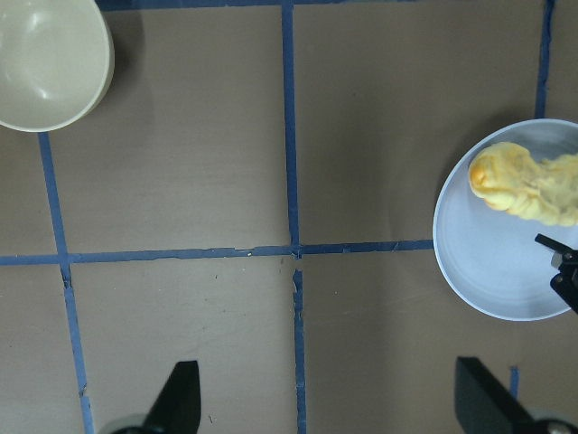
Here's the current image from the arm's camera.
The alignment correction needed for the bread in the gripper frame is one hundred ninety millimetres to the right and sixty-two millimetres up.
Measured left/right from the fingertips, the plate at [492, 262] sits one hundred ninety-five millimetres to the right.
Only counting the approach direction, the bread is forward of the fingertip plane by two hundred twenty-six millimetres.
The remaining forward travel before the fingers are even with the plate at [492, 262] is two hundred seventy-six millimetres.
